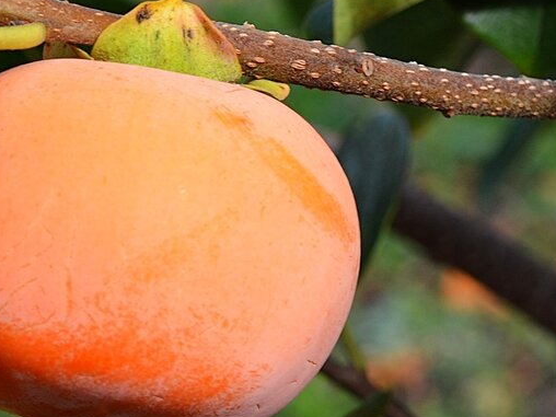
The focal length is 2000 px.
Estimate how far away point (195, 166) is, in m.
0.310
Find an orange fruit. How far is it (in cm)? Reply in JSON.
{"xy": [129, 248], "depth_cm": 30.6}
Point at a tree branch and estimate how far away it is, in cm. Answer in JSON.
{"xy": [250, 39], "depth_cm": 33.9}
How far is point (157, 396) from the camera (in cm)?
32.0
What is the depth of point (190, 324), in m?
0.312
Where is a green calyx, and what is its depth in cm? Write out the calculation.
Location: (175, 44)
Edge pixels: (107, 25), (287, 87)
Apparent size = sqrt((287 - 107)^2 + (87 - 25)^2) = 190 px
Real size: about 3.2 cm
Distance from the camera = focal length * real size / apparent size = 2000 * 3.2 / 190 = 33.7 cm
